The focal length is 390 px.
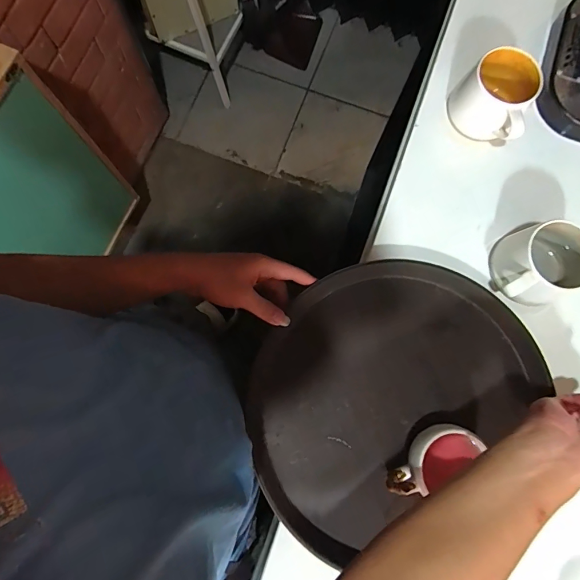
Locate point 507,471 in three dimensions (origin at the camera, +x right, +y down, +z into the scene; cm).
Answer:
(17.4, 14.6, 31.4)

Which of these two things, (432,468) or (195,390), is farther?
(432,468)

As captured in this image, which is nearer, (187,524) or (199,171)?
(187,524)

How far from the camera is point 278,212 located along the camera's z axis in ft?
4.75

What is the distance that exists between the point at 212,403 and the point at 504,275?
1.172ft

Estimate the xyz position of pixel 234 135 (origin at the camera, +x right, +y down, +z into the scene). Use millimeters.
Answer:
(-224, -621, 1571)

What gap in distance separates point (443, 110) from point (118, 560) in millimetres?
571

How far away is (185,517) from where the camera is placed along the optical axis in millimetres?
252

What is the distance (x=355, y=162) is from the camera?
1489 millimetres

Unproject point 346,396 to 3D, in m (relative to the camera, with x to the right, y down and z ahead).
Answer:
(0.065, 0.122, 0.449)

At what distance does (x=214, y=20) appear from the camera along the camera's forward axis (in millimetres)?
1371

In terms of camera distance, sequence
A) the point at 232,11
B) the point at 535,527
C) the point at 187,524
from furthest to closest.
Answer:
the point at 232,11 → the point at 535,527 → the point at 187,524

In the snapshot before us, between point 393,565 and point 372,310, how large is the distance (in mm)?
256

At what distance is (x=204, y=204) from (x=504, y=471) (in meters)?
1.35

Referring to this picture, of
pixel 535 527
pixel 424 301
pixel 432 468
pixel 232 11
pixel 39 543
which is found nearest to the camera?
pixel 39 543

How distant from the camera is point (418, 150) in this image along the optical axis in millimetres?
516

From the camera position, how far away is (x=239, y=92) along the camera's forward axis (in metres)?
1.60

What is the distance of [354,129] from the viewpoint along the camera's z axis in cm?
151.6

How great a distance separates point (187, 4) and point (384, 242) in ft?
4.00

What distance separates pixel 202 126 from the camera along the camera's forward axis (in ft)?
5.15

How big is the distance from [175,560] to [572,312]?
50.4 cm

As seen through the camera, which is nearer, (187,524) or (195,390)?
(187,524)

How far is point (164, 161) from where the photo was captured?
1.52 meters
